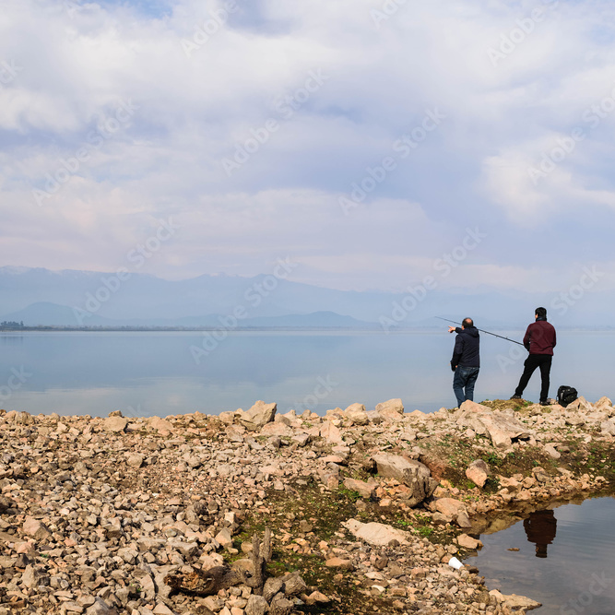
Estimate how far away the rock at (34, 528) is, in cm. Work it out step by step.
Endpoints: (23, 522), (49, 535)
True span ≈ 37.4 cm
Span in the image = √((49 − 23)² + (535 − 522)²) = 29 px
Focal length ≈ 580 px
Distance = focal length × true span ÷ span in the image = 580 × 37.4 ÷ 29 = 748.0 cm
